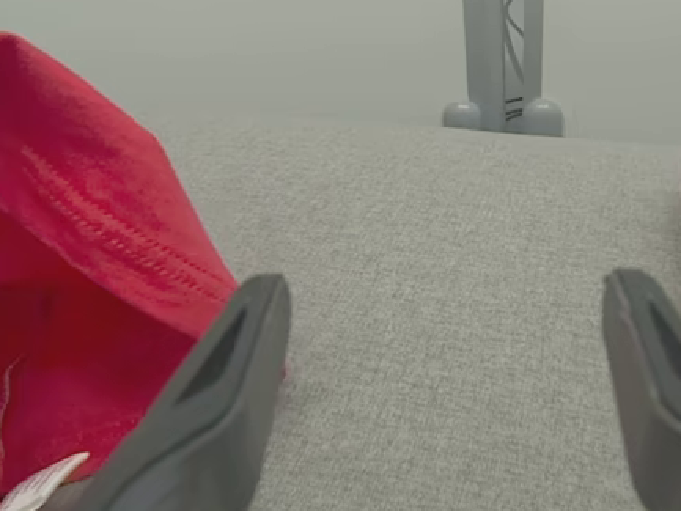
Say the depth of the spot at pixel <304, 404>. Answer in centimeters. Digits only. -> 25.2
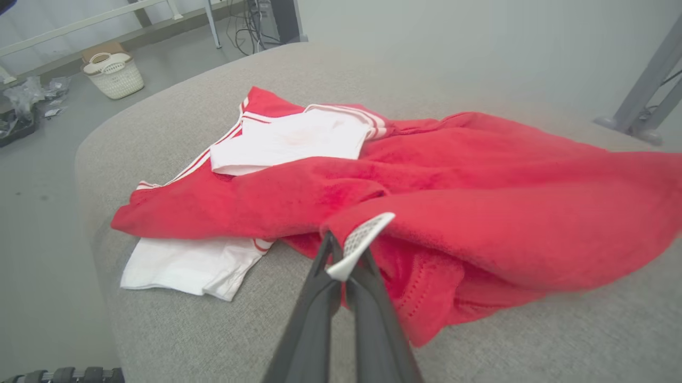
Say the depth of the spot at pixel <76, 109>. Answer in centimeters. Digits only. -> 129.5
